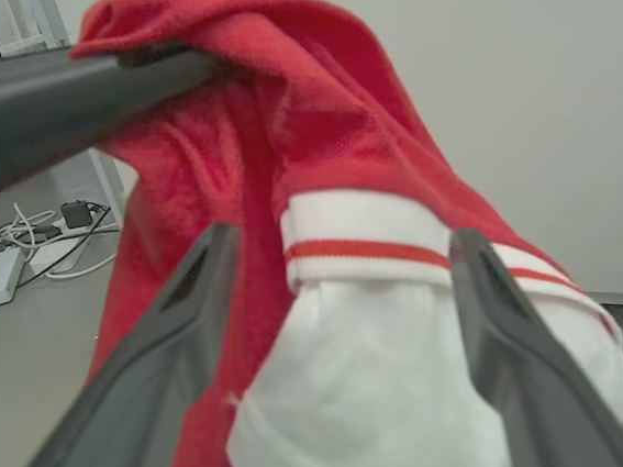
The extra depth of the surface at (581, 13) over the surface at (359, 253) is 46.8 cm.
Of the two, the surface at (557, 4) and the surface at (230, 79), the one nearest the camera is the surface at (230, 79).
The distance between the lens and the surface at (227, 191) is 11.5 cm.
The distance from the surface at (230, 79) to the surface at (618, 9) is 60.7 cm.
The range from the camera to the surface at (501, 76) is 63.8 cm.
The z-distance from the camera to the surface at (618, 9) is 55.6 cm.
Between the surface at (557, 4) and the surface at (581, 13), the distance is 2.9 cm.
